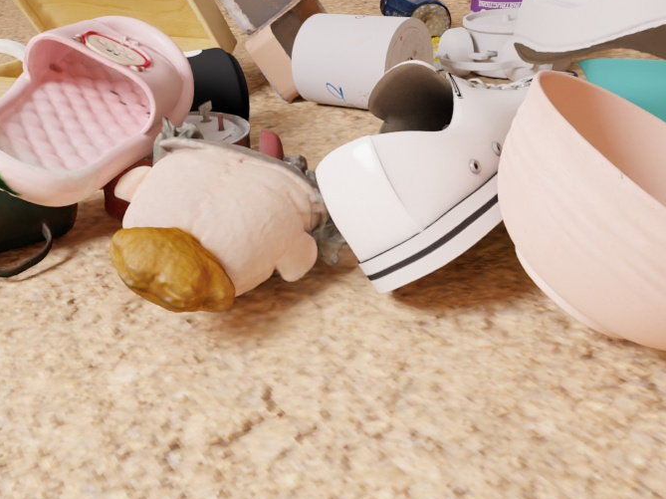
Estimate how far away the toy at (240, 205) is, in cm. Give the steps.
Opposite edges: (111, 239), (342, 239)
True size across the line of sight ≈ 12.6 cm
Apparent size = 342 - 111 = 231 px
Focal length ≈ 910 px
Depth = focal length · true size / apparent size = 910 · 12.6 / 231 = 49.6 cm
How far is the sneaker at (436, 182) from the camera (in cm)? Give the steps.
Opposite edges: (331, 220), (532, 79)
True size across the line of sight ≈ 14.3 cm
Apparent size = √((532 - 331)² + (220 - 79)²) = 246 px
Depth = focal length · true size / apparent size = 910 · 14.3 / 246 = 52.9 cm
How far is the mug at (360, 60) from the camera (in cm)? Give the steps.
Opposite edges: (291, 55), (432, 62)
True size across the line of sight ≈ 12.9 cm
Apparent size = √((432 - 291)² + (62 - 55)²) = 141 px
Depth = focal length · true size / apparent size = 910 · 12.9 / 141 = 83.3 cm
